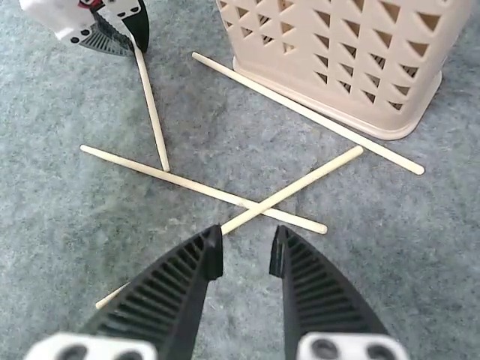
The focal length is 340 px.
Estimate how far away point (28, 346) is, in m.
0.229
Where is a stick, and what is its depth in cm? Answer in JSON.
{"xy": [417, 169], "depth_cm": 20.9}
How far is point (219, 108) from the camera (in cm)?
25.8
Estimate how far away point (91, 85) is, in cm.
29.9
